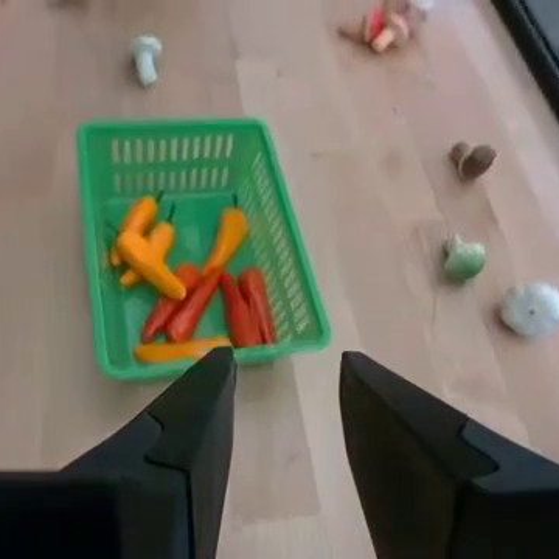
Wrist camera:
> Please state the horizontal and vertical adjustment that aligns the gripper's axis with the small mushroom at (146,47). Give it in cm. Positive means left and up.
[8.6, 8.8]
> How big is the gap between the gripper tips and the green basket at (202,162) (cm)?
23.7
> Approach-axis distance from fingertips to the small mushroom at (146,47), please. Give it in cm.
31.5
